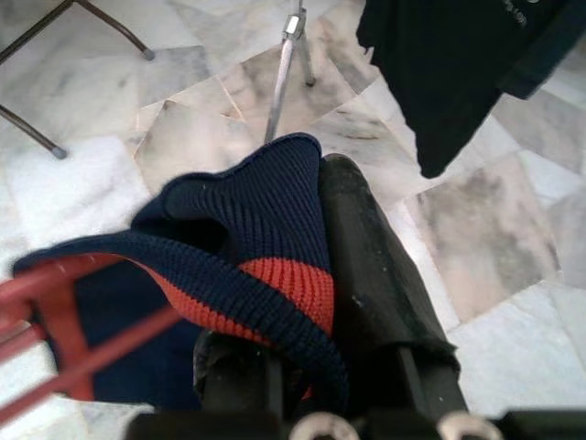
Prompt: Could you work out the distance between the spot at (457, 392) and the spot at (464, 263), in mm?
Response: About 884 millimetres, straight-line.

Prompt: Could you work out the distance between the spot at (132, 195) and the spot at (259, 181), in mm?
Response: About 915 millimetres, straight-line.

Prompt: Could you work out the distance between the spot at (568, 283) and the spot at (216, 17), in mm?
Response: About 1262 millimetres, straight-line.

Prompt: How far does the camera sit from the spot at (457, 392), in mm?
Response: Roughly 74 millimetres from the viewpoint.

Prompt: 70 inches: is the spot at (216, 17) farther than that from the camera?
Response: No.

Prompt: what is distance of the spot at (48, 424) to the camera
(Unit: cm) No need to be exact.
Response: It's 70 centimetres away.

